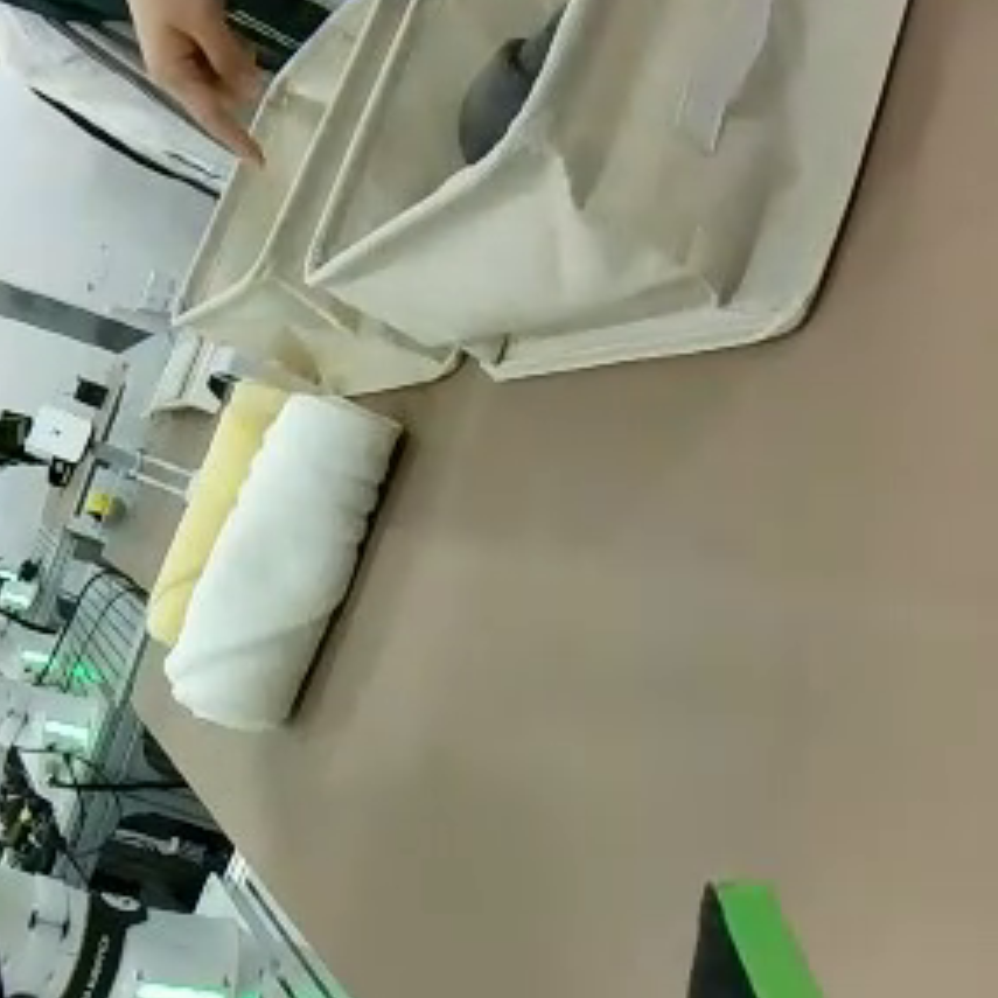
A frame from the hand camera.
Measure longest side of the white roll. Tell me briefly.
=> I'd say 207 millimetres.
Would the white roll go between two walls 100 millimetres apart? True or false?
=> True
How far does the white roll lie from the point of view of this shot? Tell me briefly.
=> The depth is 747 millimetres.
